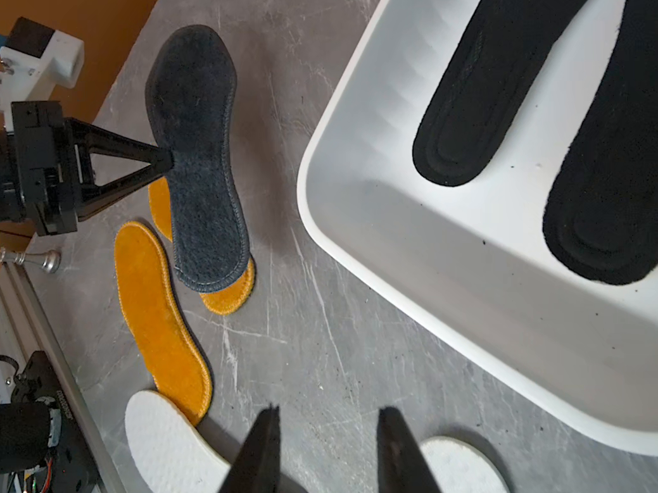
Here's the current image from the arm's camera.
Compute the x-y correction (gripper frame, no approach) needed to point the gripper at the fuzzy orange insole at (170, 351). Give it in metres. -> left by 0.154 m, then down by 0.223 m
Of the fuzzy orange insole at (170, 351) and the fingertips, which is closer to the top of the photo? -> the fuzzy orange insole at (170, 351)
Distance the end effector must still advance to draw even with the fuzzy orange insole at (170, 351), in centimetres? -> 23.7 cm
